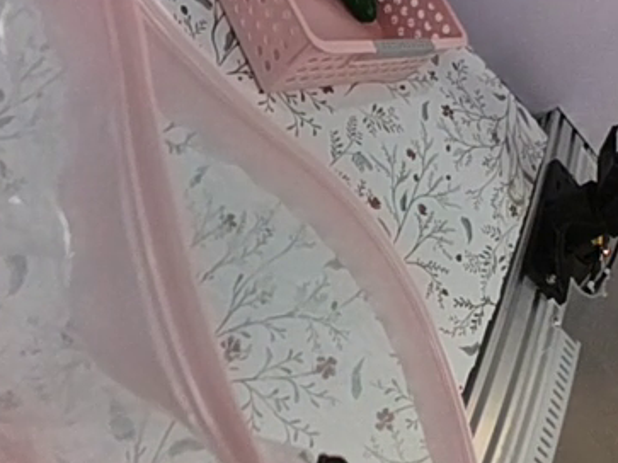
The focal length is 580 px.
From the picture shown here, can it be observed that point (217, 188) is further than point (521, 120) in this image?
No

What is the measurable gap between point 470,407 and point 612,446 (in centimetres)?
23.6

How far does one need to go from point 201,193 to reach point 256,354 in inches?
4.61

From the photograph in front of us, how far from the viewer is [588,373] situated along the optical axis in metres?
0.573

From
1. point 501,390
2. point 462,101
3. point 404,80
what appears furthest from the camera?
point 462,101

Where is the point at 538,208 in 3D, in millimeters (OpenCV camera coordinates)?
(262, -23, 629)

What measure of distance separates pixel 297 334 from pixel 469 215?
243 mm

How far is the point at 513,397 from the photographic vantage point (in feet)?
1.627

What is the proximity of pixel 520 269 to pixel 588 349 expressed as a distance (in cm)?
13.5

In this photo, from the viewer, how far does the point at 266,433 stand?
36.0 cm

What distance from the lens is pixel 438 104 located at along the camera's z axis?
0.598m

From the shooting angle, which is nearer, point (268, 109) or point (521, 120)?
point (268, 109)

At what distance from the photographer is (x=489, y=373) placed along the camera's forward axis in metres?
0.490

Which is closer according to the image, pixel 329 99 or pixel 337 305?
pixel 337 305

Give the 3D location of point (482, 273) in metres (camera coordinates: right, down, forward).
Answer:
(0.164, 0.041, 0.533)

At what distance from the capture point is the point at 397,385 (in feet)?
1.415

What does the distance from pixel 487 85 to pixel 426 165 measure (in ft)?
0.658

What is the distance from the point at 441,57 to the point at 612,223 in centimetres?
27.0

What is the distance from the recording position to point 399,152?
0.531 m

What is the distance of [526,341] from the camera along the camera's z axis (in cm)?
53.4

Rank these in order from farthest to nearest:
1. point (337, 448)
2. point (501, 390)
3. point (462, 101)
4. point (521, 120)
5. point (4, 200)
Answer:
point (521, 120) → point (462, 101) → point (501, 390) → point (337, 448) → point (4, 200)

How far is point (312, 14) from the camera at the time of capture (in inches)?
21.08

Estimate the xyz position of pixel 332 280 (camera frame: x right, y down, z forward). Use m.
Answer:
(0.018, 0.036, 0.435)
